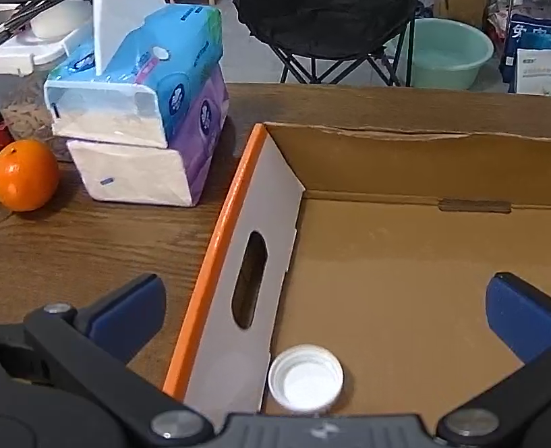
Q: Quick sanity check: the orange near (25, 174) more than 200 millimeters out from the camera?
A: yes
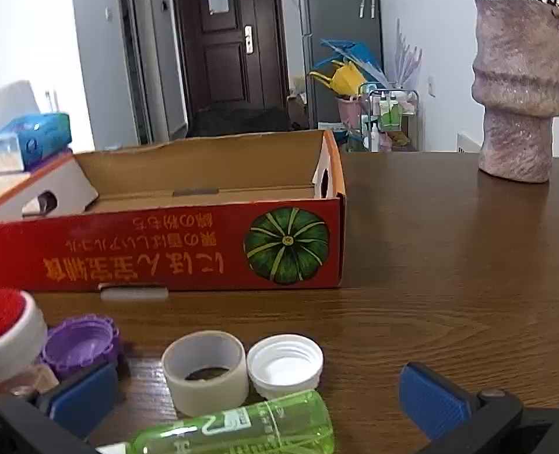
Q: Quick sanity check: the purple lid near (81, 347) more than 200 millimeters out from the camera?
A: yes
